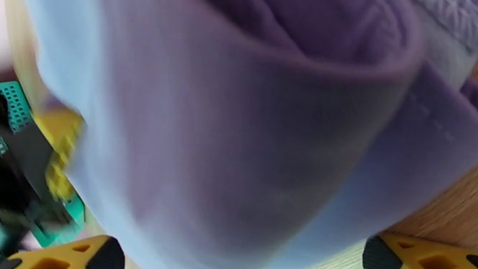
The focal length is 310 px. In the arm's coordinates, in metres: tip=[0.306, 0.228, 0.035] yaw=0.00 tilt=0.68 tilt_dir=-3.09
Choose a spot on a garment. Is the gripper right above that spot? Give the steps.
Garment: pixel (246, 72)
Spot straight below the gripper: (291, 209)
Gap right in the picture ≈ -0.003 m
Gap up in the picture ≈ 0.061 m
Picture right, in the arm's axes = (cos(yaw), sin(yaw)) = (cos(0.00), sin(0.00)) = (1.000, 0.000)
Picture up, in the arm's axes = (-sin(yaw), cos(yaw)) = (0.000, 1.000)
Move = gap right * picture right + gap up * picture up = -0.003 * (1.000, 0.000) + 0.061 * (0.000, 1.000) = (-0.003, 0.061) m
Target = tip + move = (0.306, 0.228) + (-0.003, 0.061) = (0.303, 0.289) m
Length of the move = sqrt((-0.003)^2 + 0.061^2) = 0.061 m
Lined up (within 0.02 m)? 0.061 >= 0.02, so no
